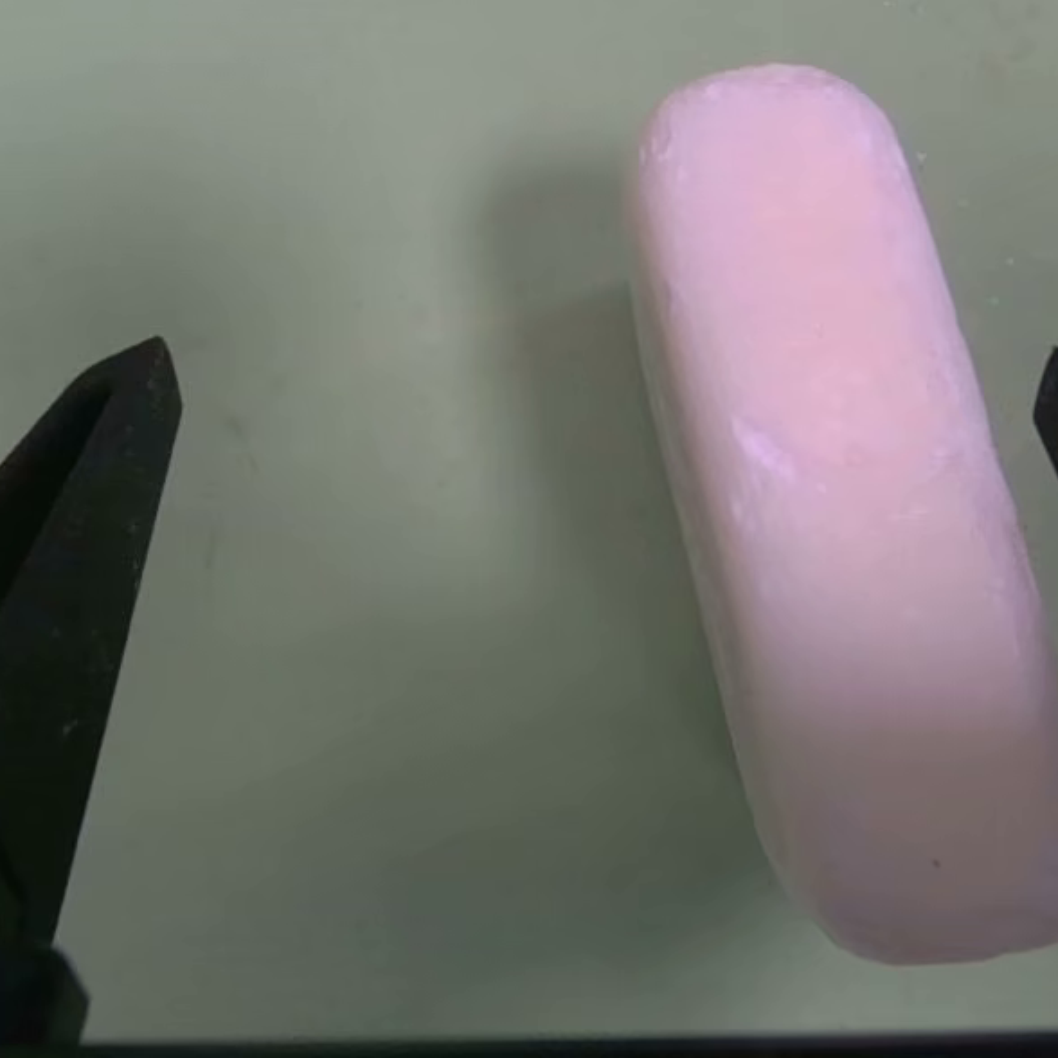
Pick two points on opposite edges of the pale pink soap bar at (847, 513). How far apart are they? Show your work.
Physical size: about 8.6 cm
Opposite edges: (737, 70), (960, 962)
Size in the image = sqrt((960 - 737)^2 + (962 - 70)^2) = 919 px
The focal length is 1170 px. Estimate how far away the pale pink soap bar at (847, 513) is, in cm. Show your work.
Depth = focal length * physical size / size in the image = 1170 * 8.6 / 919 = 10.9 cm
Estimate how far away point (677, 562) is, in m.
0.163
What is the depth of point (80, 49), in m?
0.185
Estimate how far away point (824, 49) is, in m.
0.177
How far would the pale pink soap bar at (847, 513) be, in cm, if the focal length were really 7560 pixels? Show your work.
Depth = focal length * physical size / size in the image = 7560 * 8.6 / 919 = 70.7 cm
